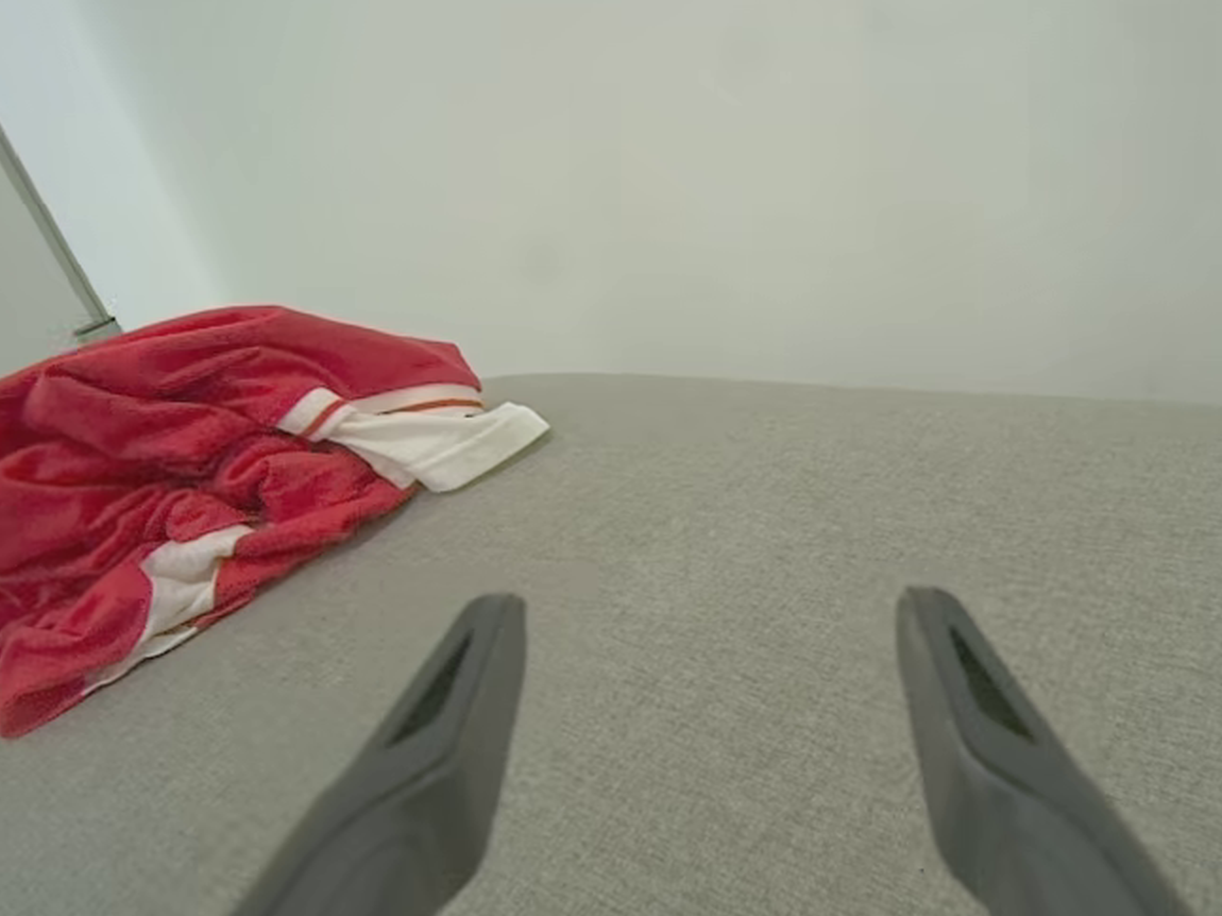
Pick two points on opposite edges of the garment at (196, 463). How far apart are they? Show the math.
Real size ≈ 11.4 cm
Endpoints: (123, 333), (267, 588)
Apparent size = √((267 - 123)² + (588 - 333)²) = 293 px
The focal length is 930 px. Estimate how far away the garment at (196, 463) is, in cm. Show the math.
Distance = focal length × real size / apparent size = 930 × 11.4 / 293 = 36.2 cm
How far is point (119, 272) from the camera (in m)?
1.05
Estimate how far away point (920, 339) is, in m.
0.60
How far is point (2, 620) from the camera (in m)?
0.39
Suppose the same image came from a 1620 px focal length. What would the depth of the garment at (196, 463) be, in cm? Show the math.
Distance = focal length × real size / apparent size = 1620 × 11.4 / 293 = 63.0 cm
